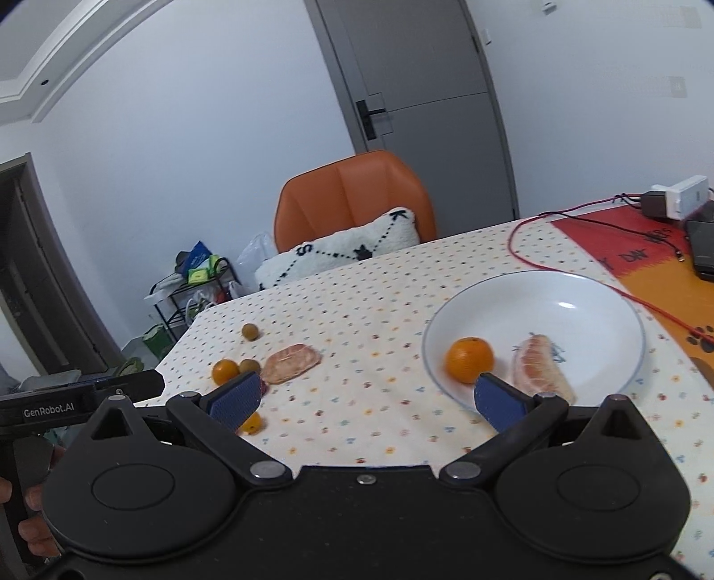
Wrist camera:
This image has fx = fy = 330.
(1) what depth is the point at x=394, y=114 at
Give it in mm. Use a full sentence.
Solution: The point at x=394, y=114 sits 1667 mm from the camera.
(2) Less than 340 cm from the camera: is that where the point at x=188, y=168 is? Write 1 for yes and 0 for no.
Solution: 1
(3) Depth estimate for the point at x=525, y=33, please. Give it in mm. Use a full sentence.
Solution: Along the camera's viewing axis, the point at x=525, y=33 is 949 mm out.
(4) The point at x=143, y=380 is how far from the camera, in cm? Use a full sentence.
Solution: Looking through the camera, the point at x=143, y=380 is about 18.7 cm away.
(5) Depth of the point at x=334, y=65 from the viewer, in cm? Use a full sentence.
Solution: The point at x=334, y=65 has a depth from the camera of 152.7 cm.
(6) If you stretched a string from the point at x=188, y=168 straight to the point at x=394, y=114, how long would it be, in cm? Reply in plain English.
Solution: Straight-line distance, the point at x=188, y=168 to the point at x=394, y=114: 132.2 cm.
